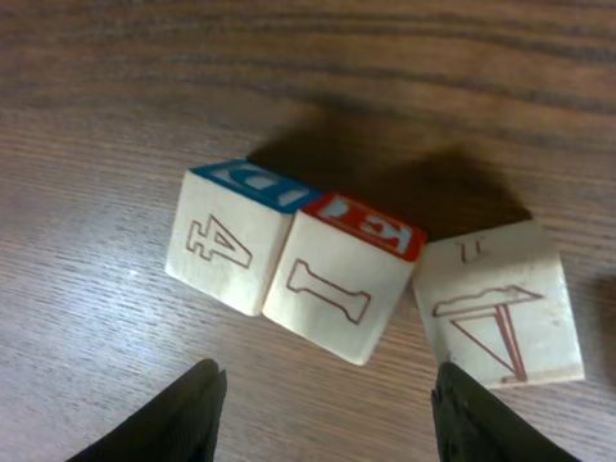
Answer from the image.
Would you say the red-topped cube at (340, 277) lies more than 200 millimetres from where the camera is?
no
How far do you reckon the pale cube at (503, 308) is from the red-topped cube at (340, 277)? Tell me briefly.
About 36 millimetres apart.
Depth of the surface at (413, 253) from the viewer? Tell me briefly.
Depth: 97 millimetres.
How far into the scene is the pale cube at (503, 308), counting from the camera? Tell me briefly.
87 millimetres from the camera.
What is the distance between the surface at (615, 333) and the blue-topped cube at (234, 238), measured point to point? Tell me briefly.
105 millimetres or so.
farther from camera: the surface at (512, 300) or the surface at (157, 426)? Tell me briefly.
The surface at (512, 300), I'd say.
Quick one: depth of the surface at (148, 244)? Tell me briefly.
It's roughly 155 millimetres from the lens.
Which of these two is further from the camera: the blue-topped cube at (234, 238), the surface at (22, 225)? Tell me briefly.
The more distant is the surface at (22, 225).
